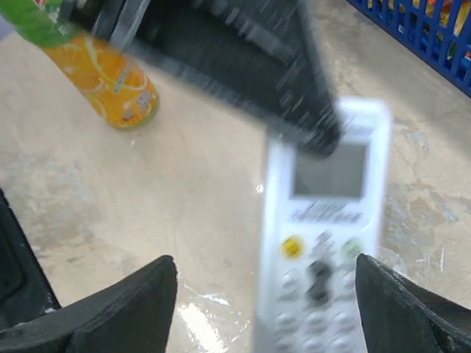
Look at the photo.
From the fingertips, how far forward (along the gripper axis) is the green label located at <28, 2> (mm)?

201

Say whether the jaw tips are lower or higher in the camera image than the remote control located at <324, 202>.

Lower.

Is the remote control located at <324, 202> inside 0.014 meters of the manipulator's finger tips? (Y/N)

N.

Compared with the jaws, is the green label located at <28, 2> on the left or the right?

left

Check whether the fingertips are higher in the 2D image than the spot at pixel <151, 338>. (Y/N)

Y.

